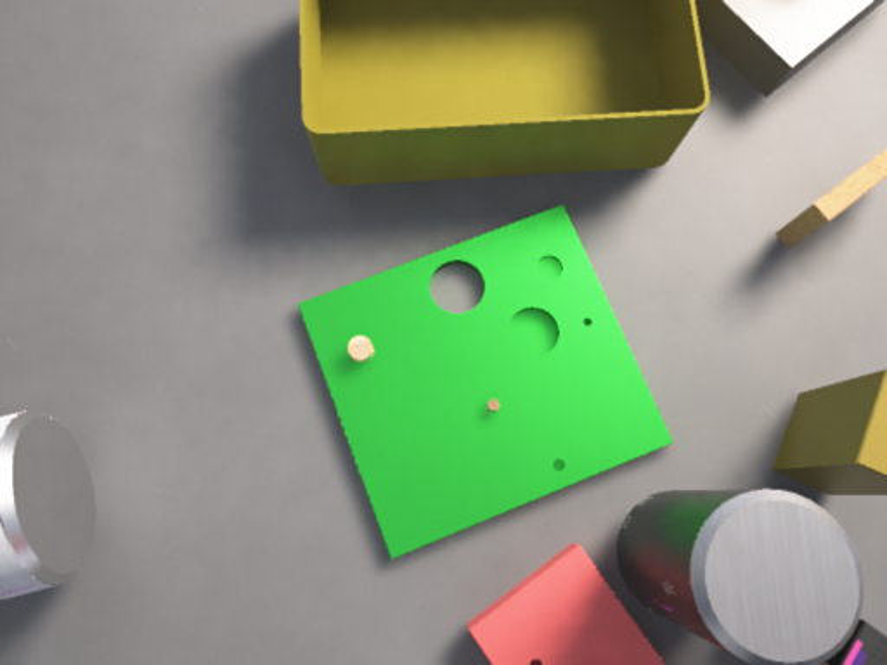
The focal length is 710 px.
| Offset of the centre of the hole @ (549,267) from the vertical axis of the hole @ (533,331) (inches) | 1.6 |
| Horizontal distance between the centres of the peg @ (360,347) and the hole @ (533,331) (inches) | 3.8 |
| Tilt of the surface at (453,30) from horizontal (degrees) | 0 |
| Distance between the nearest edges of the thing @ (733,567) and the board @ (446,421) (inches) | 0.8 |
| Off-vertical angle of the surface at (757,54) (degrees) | 0 |
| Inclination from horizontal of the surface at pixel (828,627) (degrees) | 0 |
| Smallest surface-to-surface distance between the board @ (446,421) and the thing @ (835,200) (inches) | 4.4 |
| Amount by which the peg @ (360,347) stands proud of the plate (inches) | 0.4 |
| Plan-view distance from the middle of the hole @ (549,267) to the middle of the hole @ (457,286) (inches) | 2.2 |
